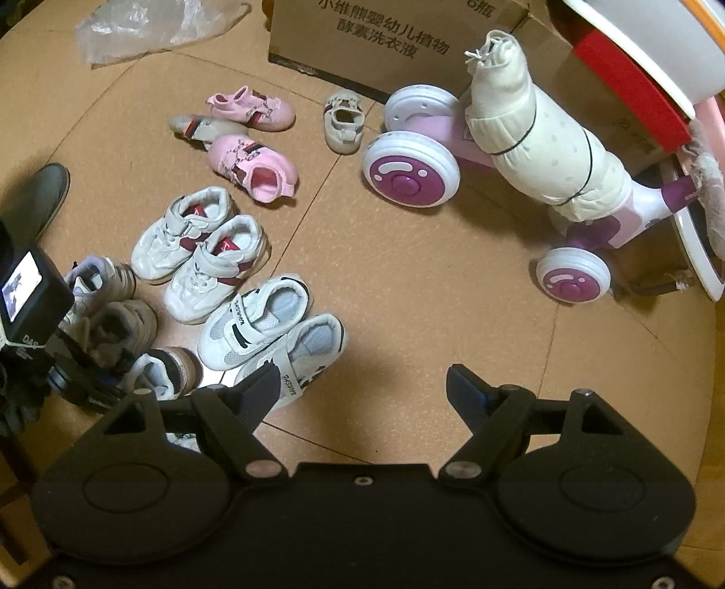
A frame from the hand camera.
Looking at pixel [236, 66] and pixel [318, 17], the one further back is pixel [236, 66].
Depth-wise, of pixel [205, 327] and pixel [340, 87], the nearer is pixel [205, 327].
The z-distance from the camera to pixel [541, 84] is 379 millimetres.
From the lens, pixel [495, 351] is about 514 millimetres away.
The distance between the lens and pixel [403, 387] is 459 millimetres.
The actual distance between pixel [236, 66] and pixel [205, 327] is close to 481 millimetres.
